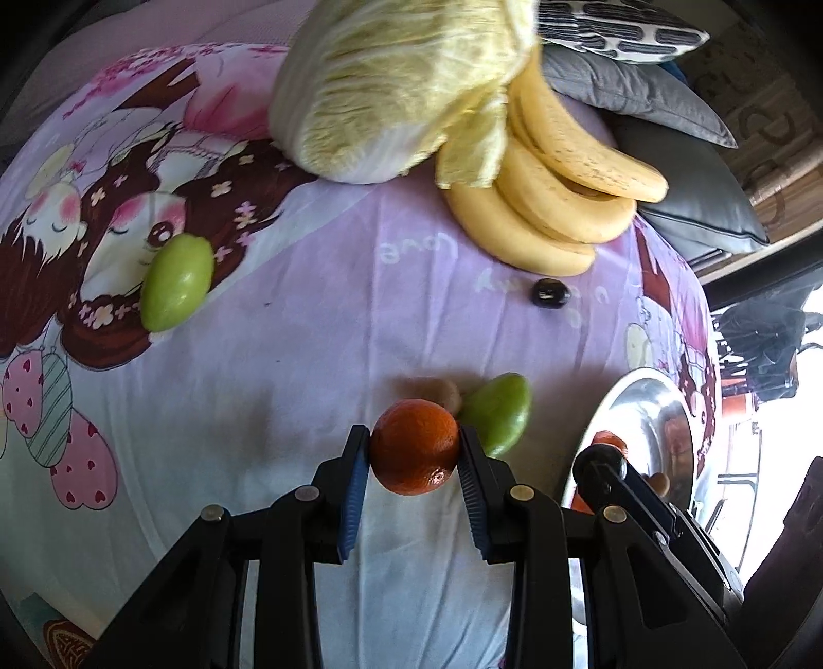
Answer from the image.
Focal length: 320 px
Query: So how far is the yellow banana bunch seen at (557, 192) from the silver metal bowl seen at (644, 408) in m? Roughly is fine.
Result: The straight-line distance between the yellow banana bunch seen at (557, 192) and the silver metal bowl seen at (644, 408) is 0.21 metres.
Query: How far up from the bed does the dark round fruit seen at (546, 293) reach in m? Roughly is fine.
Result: The dark round fruit seen at (546, 293) rises 0.02 metres from the bed.
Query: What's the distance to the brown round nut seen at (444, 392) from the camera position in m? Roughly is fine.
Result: The distance between the lens and the brown round nut seen at (444, 392) is 0.16 metres.
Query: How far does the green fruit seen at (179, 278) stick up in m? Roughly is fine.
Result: As it sits, the green fruit seen at (179, 278) is 0.03 metres tall.
